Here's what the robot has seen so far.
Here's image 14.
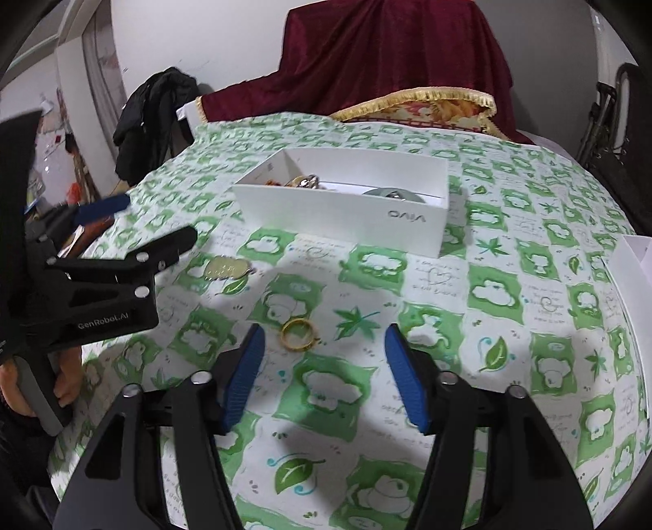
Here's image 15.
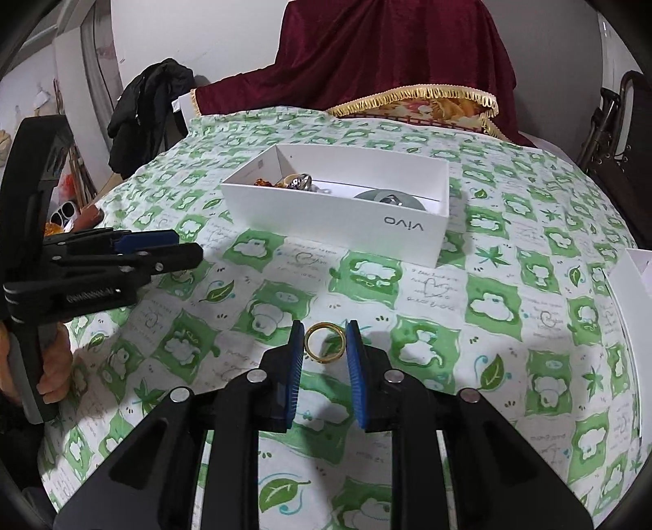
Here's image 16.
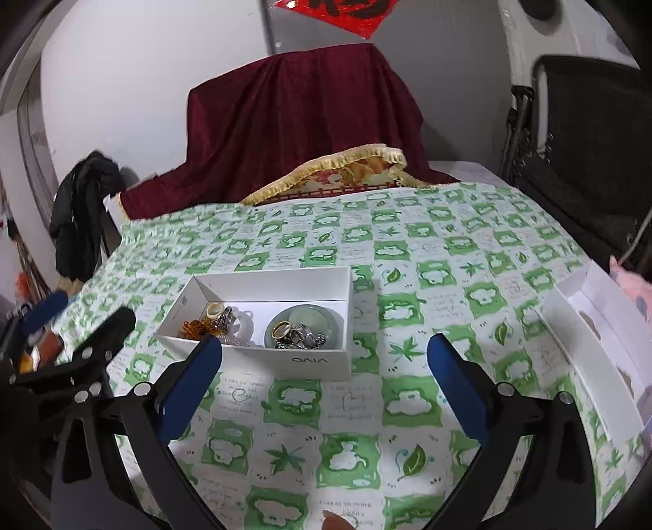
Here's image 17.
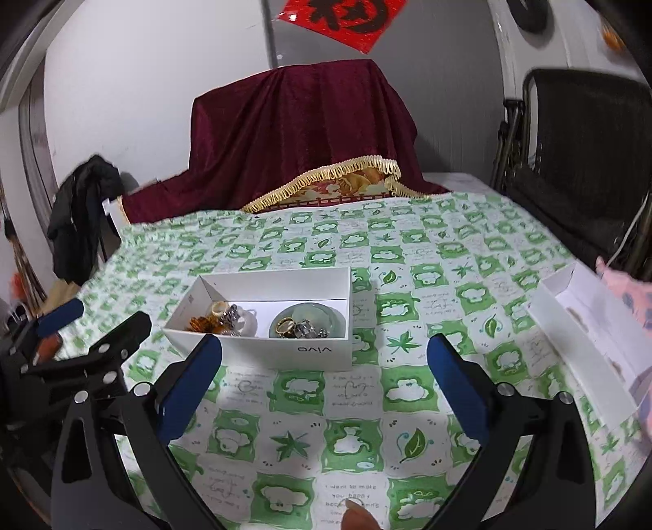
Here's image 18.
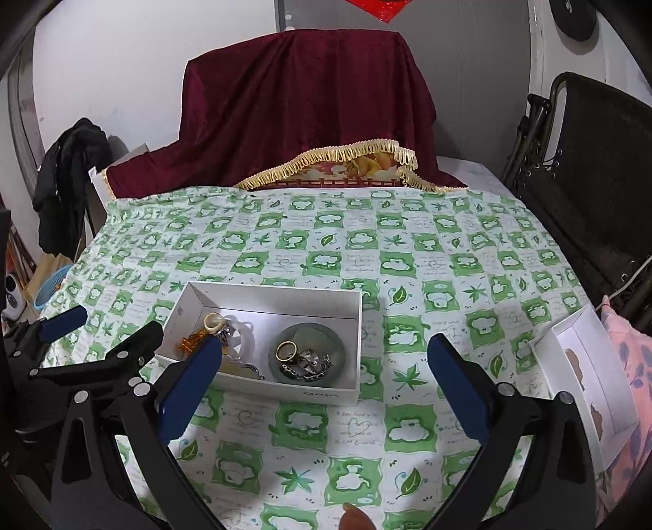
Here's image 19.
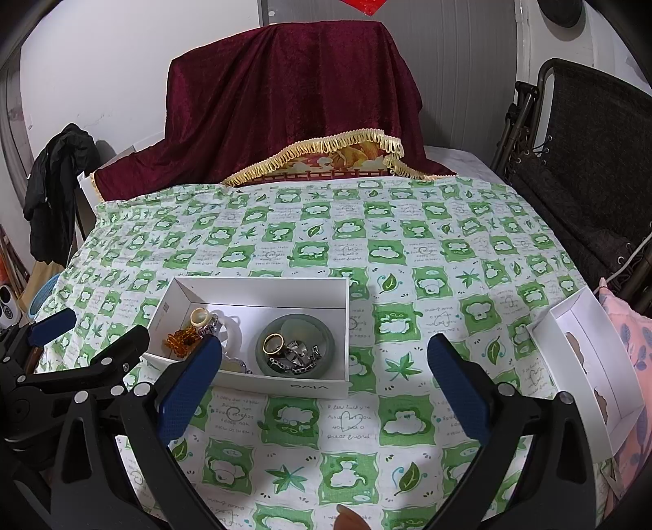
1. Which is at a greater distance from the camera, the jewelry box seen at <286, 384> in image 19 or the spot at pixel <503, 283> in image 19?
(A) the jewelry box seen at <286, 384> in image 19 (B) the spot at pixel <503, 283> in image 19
B
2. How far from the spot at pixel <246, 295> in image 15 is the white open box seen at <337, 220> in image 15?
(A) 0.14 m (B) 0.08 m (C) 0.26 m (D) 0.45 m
B
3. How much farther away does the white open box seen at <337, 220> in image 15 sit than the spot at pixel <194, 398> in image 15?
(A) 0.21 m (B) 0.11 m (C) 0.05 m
B
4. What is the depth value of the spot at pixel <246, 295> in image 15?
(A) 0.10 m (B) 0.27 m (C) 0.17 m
C
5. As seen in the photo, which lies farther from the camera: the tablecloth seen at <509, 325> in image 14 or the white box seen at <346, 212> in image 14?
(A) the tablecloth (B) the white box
B
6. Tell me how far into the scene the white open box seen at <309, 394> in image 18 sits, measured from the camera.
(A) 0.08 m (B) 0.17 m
B
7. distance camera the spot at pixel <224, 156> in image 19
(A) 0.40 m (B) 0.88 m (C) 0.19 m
A
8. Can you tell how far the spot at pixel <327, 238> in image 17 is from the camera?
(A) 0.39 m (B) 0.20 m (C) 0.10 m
A
